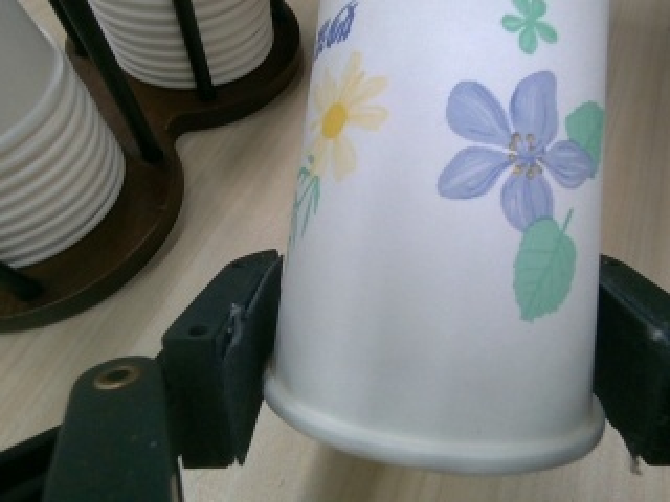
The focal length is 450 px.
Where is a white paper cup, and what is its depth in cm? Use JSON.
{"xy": [436, 229], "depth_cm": 5.5}
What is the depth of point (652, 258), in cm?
18.7
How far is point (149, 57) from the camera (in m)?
0.18
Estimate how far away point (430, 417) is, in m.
0.05
